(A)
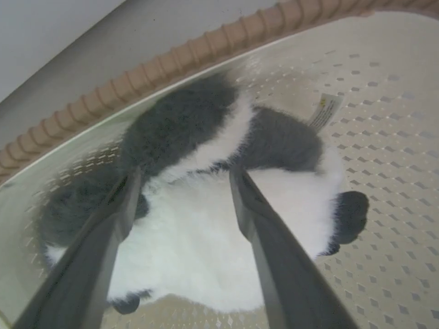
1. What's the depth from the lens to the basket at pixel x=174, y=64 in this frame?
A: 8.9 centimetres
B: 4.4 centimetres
A
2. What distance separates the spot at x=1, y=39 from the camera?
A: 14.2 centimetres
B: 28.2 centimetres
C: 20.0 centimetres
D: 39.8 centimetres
A
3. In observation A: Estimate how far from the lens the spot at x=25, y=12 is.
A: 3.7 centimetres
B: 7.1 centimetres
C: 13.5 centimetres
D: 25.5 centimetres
C
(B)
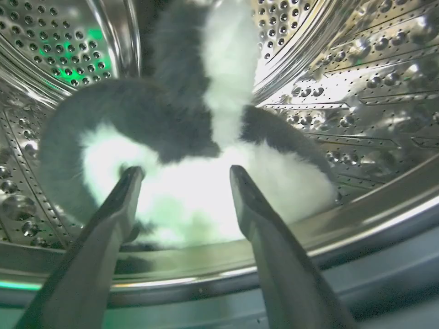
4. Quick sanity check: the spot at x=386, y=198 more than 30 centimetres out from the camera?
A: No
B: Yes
A
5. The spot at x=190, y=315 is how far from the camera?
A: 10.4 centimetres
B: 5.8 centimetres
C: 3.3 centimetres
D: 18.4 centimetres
A
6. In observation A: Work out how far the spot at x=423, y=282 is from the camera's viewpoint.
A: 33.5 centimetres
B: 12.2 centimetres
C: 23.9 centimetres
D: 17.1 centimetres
D
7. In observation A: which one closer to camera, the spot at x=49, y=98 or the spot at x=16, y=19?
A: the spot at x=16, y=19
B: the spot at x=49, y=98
A
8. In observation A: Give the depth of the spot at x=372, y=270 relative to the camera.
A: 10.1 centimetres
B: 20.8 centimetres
B
